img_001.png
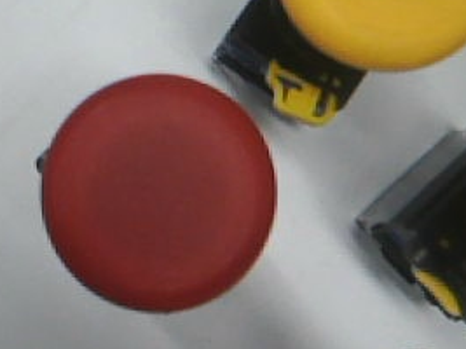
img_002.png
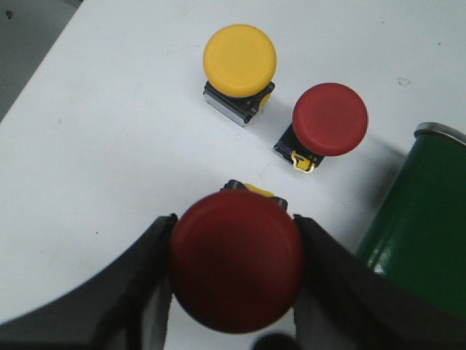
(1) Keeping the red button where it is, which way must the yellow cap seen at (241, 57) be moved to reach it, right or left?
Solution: Right.
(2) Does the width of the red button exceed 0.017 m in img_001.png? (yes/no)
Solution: Yes.
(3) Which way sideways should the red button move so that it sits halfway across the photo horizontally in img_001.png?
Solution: Right.
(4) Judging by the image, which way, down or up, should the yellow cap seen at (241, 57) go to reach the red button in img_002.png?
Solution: Down.
